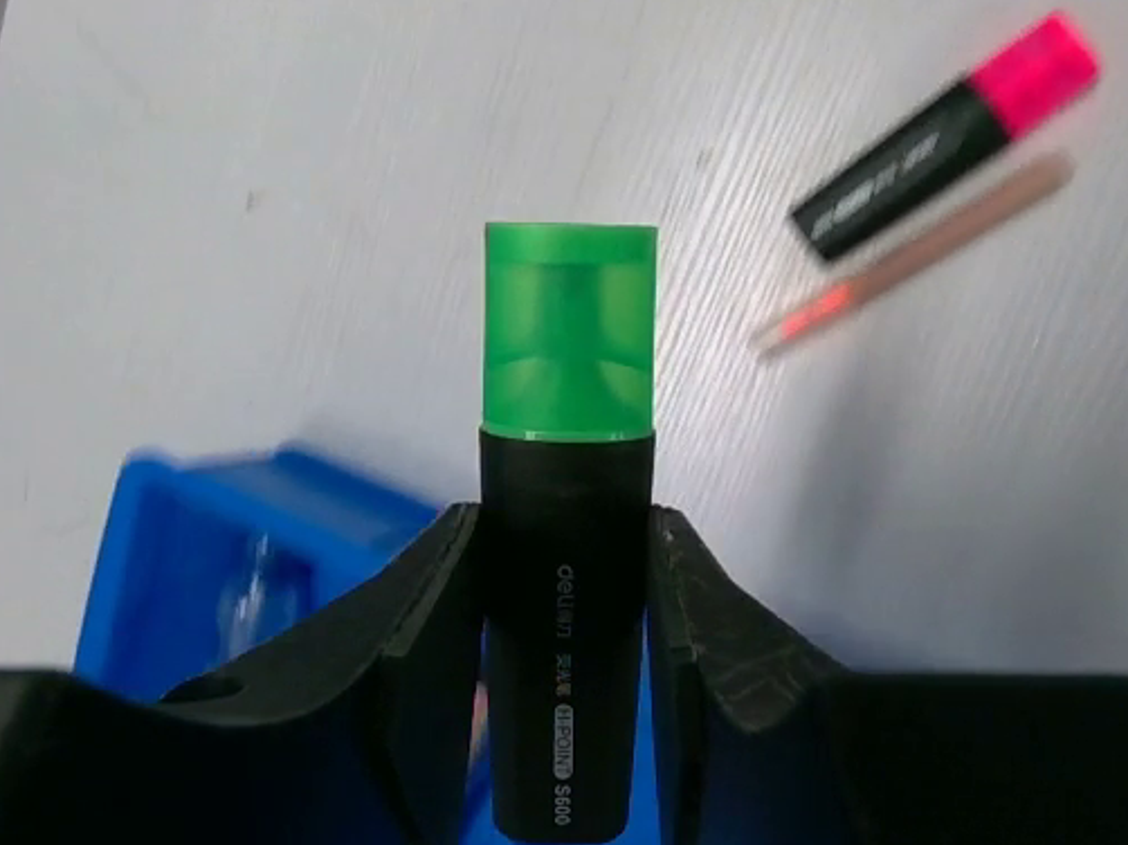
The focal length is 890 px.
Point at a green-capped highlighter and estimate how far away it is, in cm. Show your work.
Location: (567, 437)
Endpoints: (558, 842), (572, 226)
Apparent size = √((572 − 558)² + (842 − 226)²) = 616 px
Real size ≈ 9.4 cm
Distance = focal length × real size ÷ apparent size = 890 × 9.4 ÷ 616 = 13.6 cm
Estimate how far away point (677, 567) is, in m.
0.111
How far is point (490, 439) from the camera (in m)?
0.131
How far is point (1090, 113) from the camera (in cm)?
28.7
